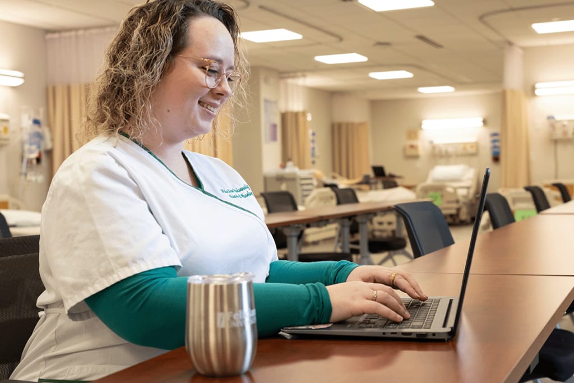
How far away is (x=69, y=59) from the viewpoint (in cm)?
823

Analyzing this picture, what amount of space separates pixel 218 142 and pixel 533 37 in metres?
4.51

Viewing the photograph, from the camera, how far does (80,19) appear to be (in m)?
7.56

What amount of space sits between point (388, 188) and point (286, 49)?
3.53 metres

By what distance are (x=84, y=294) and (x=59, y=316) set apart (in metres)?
0.17

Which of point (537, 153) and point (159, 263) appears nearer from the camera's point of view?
point (159, 263)

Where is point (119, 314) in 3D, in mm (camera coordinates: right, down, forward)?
(-274, 201, 1128)

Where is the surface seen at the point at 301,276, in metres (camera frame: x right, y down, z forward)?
(0.03, 0.19, 1.57)

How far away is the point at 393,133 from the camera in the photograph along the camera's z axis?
16547 millimetres

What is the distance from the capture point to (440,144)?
16.0m

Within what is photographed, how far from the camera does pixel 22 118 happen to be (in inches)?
313

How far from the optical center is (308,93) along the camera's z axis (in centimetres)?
1398

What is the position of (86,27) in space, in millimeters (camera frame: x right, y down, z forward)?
(-2341, -1912, 8047)

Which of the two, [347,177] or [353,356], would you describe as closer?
[353,356]

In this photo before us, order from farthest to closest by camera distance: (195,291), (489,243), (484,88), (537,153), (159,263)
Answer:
(484,88) → (537,153) → (489,243) → (159,263) → (195,291)

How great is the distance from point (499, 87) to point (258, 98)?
241 inches

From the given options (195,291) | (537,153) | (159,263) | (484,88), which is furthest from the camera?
(484,88)

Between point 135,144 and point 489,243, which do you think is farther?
point 489,243

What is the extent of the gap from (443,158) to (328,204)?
7285mm

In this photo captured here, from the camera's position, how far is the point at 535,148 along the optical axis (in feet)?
33.4

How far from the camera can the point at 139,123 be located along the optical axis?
1351 mm

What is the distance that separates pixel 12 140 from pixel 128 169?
23.5 feet

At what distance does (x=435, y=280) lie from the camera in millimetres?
1768
